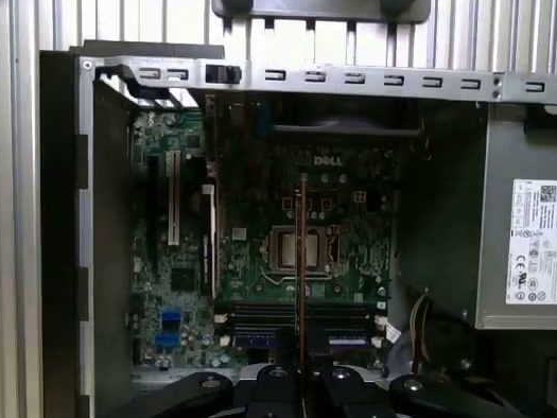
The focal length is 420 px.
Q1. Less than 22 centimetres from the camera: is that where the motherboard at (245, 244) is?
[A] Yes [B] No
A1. B

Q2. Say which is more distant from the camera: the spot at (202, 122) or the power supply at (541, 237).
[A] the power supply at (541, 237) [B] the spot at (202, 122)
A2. B

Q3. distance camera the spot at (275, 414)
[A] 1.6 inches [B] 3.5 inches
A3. B

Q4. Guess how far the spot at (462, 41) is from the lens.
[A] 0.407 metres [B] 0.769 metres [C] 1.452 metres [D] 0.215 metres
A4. A

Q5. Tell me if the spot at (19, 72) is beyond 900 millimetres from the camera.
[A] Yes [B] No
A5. B

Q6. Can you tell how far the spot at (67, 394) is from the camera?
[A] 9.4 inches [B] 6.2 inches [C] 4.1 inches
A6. A

